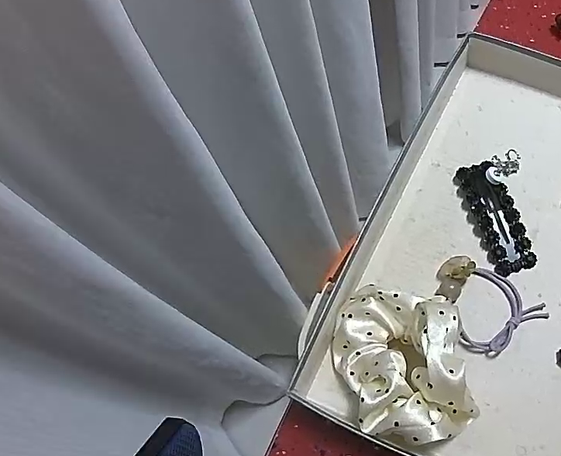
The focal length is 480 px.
Tell me if the spot at x=365, y=152 is nearer to the camera than 60 inches. (yes/no)
yes
Tell me if the spot at x=141, y=375 is nearer to the camera than 8.8 inches. (yes/no)
no
Tell me if the spot at x=383, y=244 is nearer to the camera than 30 inches. (yes/no)
yes
Tell me if the spot at x=533, y=450 is nearer to the camera than 20 inches. (yes/no)
yes
Tell me if the spot at x=242, y=73 is nearer to the camera than 8.9 inches. (yes/no)
no
